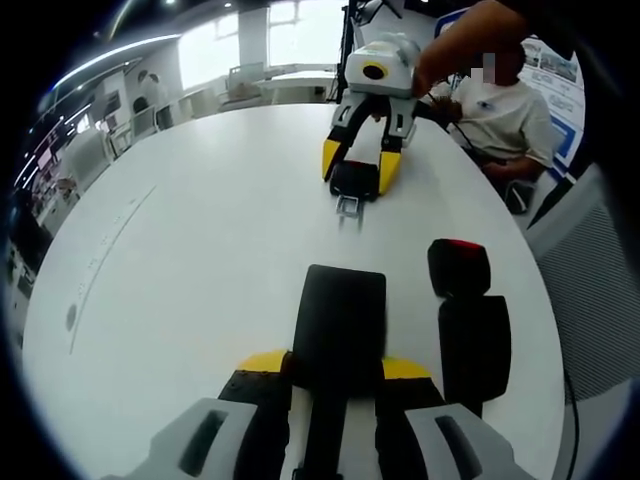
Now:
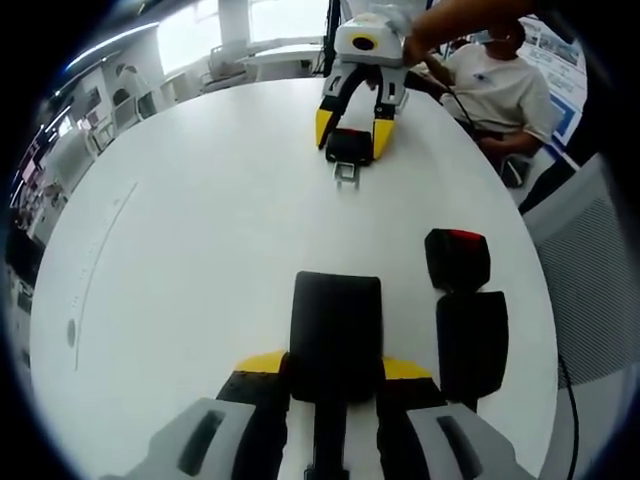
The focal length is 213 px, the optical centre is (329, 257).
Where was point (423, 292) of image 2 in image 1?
[425, 299]
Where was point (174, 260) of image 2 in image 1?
[184, 260]
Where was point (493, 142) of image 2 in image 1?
[496, 167]
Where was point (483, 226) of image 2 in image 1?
[484, 241]
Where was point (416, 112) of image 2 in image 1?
[423, 142]
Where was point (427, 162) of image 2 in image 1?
[430, 183]
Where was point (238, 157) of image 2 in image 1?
[252, 173]
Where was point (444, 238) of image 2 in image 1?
[445, 246]
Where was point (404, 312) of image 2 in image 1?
[407, 318]
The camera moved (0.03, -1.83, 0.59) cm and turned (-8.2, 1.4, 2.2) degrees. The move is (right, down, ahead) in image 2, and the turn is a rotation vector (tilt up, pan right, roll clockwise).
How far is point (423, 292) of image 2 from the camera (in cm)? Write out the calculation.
In image 1: (425, 299)
Lens distortion: too large to triangulate
Depth ≈ 15.0 cm
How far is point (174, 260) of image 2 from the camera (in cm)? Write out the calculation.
In image 1: (184, 260)
Lens distortion: too large to triangulate
Depth ≈ 15.4 cm
